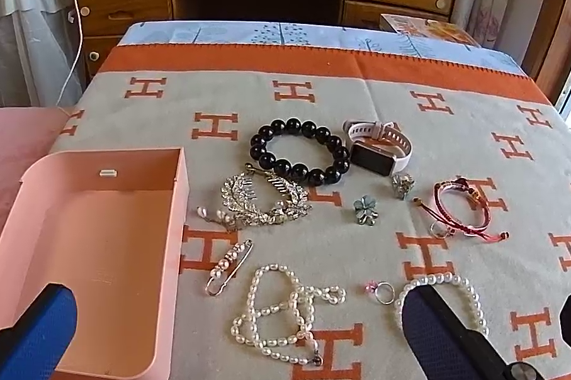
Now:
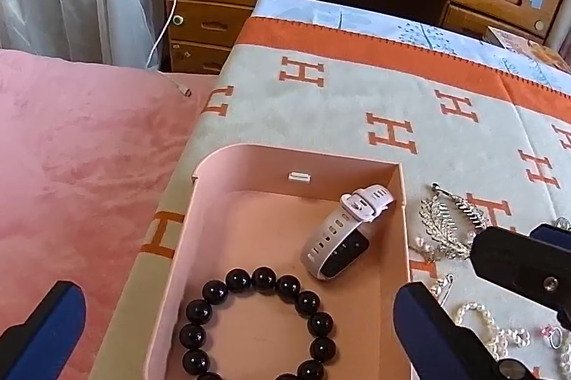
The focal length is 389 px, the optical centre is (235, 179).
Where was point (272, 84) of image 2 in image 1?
[117, 102]
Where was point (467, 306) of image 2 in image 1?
[266, 268]
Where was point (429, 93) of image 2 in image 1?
[266, 84]
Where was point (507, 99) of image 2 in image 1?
[357, 76]
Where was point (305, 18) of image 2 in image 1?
[163, 39]
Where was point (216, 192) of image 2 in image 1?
[51, 194]
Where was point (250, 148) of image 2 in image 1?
[63, 156]
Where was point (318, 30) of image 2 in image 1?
[171, 48]
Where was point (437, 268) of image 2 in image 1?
[239, 236]
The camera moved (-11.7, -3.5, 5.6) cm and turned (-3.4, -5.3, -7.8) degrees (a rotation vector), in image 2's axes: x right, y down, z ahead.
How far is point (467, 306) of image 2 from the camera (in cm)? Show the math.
Same point in image 1: (266, 268)
Lens distortion: too large to triangulate
Estimated depth ≈ 22.0 cm
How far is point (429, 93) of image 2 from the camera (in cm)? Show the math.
Same point in image 1: (266, 84)
Lens distortion: too large to triangulate
Estimated depth ≈ 37.6 cm
